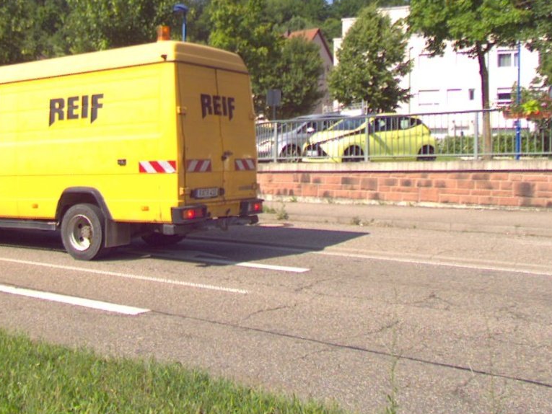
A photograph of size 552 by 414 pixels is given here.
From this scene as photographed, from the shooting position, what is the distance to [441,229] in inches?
508

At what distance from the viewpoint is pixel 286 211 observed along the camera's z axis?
1410 cm

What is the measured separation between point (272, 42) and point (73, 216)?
19.0 meters

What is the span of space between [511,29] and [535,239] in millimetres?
5999

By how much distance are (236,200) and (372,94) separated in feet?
103

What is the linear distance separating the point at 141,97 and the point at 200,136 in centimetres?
89

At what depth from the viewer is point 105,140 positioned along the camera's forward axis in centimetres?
906

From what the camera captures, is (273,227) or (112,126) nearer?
(112,126)

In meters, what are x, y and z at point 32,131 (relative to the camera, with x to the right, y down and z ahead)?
(-3.41, -1.01, 9.69)

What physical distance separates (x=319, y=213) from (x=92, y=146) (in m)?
6.28

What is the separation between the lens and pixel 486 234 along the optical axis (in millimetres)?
12148

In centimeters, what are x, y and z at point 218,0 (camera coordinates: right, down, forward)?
(-206, -724, 2554)

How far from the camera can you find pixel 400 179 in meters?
16.1

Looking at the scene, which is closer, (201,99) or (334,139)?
(201,99)

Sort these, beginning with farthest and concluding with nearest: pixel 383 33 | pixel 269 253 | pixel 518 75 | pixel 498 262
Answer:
pixel 518 75 > pixel 383 33 > pixel 269 253 > pixel 498 262

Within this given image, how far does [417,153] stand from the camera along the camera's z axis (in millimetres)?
19512

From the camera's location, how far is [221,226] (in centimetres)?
945

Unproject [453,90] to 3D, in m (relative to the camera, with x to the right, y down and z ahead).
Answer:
(13.29, -8.78, 57.72)

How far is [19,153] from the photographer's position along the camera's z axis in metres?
9.78

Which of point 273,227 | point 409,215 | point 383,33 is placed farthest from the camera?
point 383,33

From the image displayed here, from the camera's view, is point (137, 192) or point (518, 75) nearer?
point (137, 192)

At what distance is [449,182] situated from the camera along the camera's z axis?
15.7 meters

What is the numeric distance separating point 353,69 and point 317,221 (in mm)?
26536
